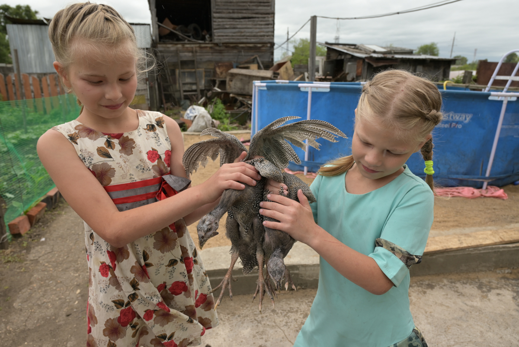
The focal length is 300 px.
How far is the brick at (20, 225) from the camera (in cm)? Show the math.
Endpoints: (9, 229), (29, 222)
True span ~ 29.2 cm
Apparent span = sqrt((29 - 9)**2 + (229 - 222)**2) = 21 px
Depth = focal length * true span / apparent span = 300 * 29.2 / 21 = 417.1 cm
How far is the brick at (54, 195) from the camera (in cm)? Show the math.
Endpoints: (48, 191), (55, 206)
True span ~ 27.9 cm
Apparent span = sqrt((55 - 48)**2 + (206 - 191)**2) = 17 px
Depth = focal length * true span / apparent span = 300 * 27.9 / 17 = 492.4 cm
